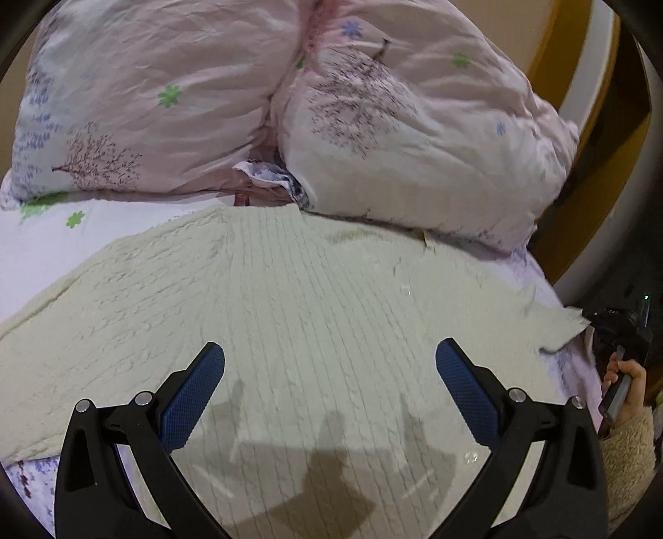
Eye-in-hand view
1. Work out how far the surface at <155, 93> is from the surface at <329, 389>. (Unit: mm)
289
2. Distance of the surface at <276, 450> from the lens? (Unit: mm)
113
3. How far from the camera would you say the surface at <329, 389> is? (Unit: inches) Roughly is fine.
6
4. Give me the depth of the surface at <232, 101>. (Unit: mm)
205
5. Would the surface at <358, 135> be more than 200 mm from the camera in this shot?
Yes.
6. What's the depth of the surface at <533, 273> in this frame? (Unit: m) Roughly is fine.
0.49
